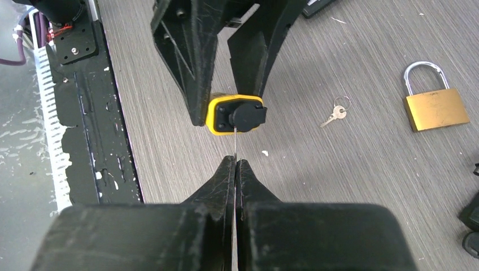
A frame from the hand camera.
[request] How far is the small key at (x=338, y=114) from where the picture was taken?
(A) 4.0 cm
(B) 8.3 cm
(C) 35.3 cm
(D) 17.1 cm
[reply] (C) 35.3 cm
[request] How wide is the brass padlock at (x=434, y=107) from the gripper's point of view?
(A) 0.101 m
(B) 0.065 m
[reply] (B) 0.065 m
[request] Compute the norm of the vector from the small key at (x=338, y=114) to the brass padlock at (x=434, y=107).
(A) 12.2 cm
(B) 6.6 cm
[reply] (A) 12.2 cm
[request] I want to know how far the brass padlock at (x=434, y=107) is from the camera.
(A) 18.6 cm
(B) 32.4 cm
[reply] (B) 32.4 cm
